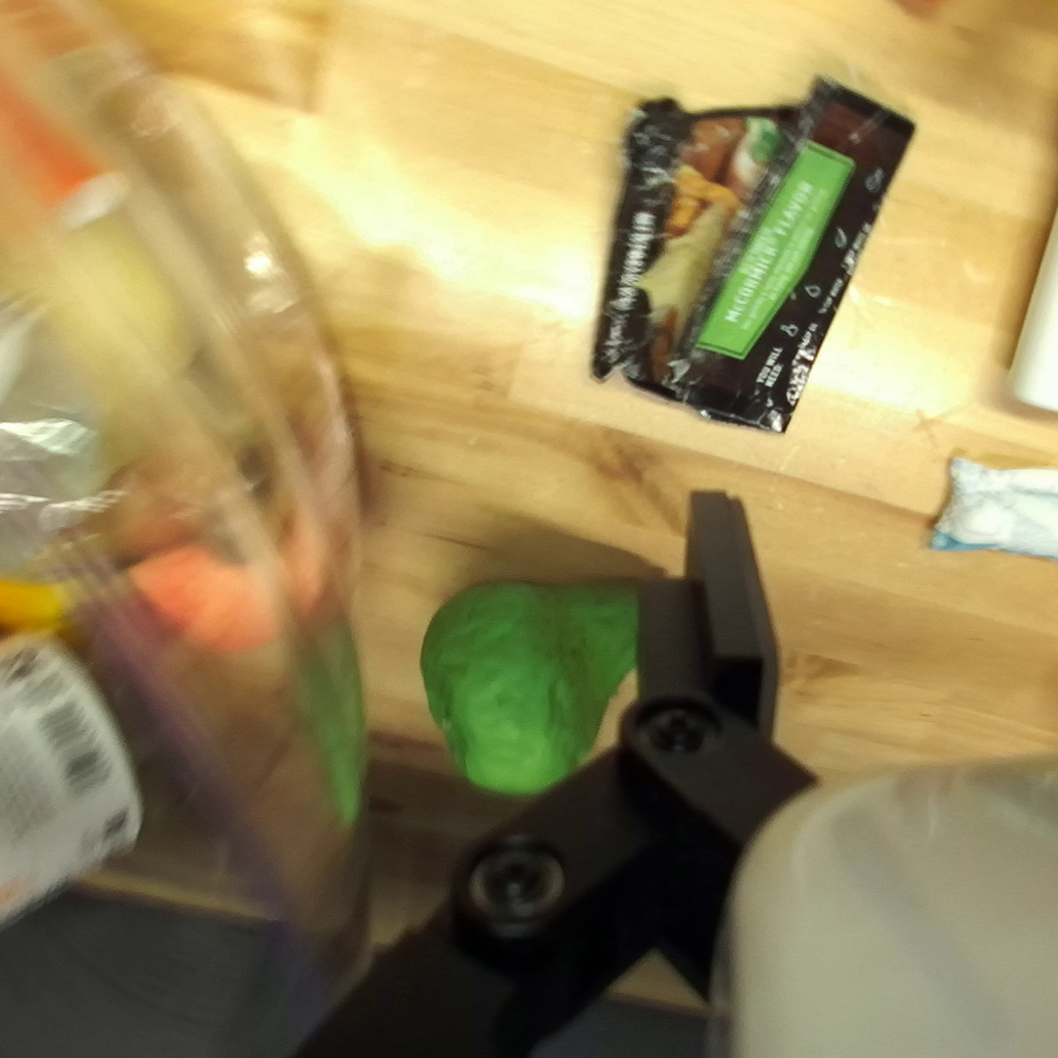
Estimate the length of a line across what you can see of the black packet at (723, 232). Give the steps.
Actual span ~ 7.7 cm
Opposite edges: (624, 190), (845, 284)
Span in the image = sqrt((845 - 624)**2 + (284 - 190)**2) = 240 px
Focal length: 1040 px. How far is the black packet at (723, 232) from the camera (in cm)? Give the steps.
Depth = focal length * actual span / span in the image = 1040 * 7.7 / 240 = 33.4 cm
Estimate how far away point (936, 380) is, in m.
0.350
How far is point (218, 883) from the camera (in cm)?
48.7
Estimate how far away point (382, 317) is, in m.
0.345
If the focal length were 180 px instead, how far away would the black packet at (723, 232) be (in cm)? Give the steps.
Depth = focal length * actual span / span in the image = 180 * 7.7 / 240 = 5.8 cm
